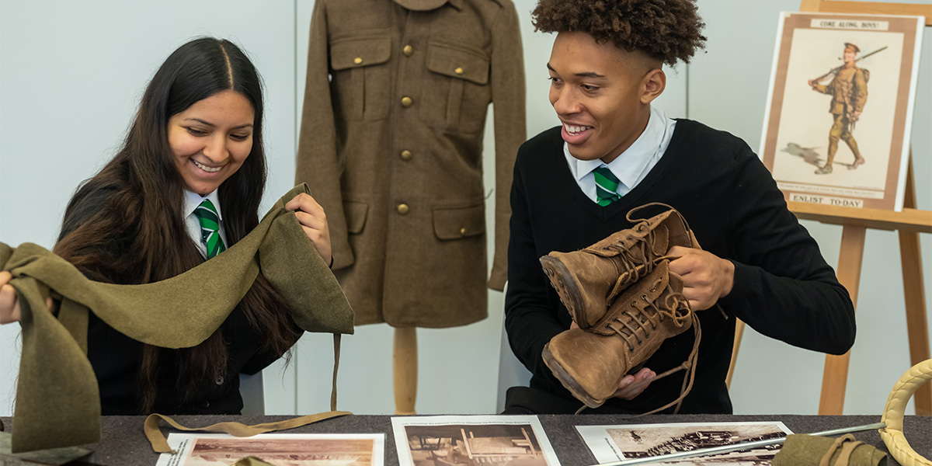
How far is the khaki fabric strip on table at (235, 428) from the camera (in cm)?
111.5
